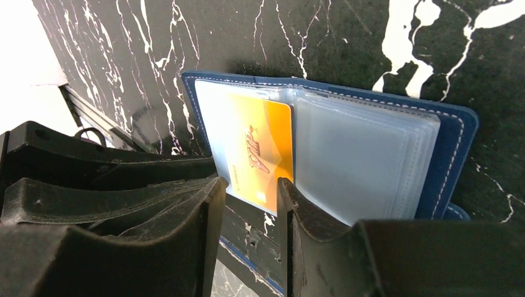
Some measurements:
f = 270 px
lateral correction for the card holder at 381,143 ... Right
the card holder at 381,143 depth (from camera) ... 110 millimeters
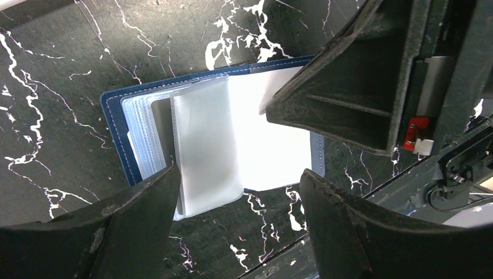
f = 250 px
lateral correction for the small navy bifold card holder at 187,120 ... Left
the small navy bifold card holder depth (from camera) ... 157 millimeters
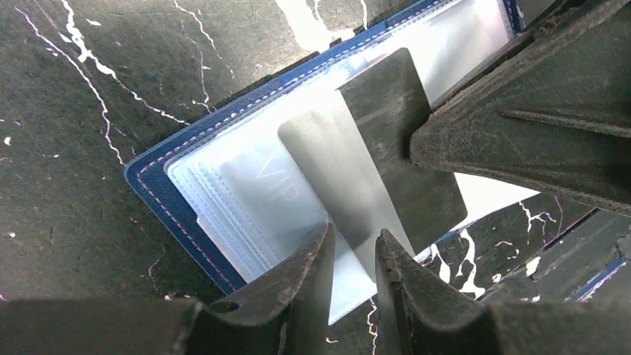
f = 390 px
lateral correction for the small navy bifold card holder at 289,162 ... Left
the small navy bifold card holder depth (from camera) ... 139 millimeters
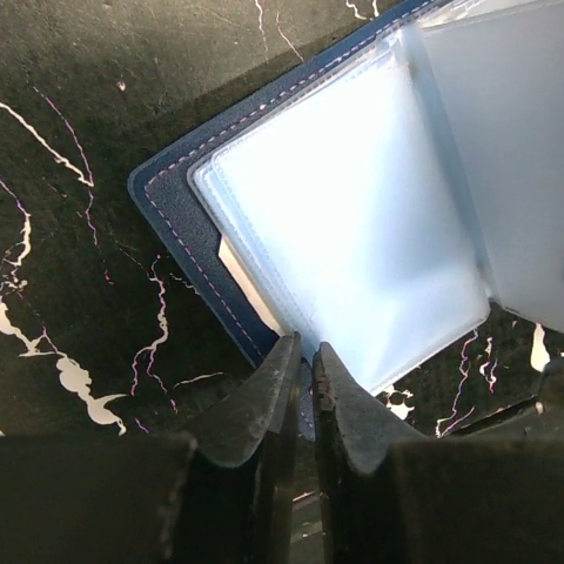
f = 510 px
lateral correction for the card holder at 429,179 ... Right
the card holder at 429,179 depth (from camera) ... 143 millimeters
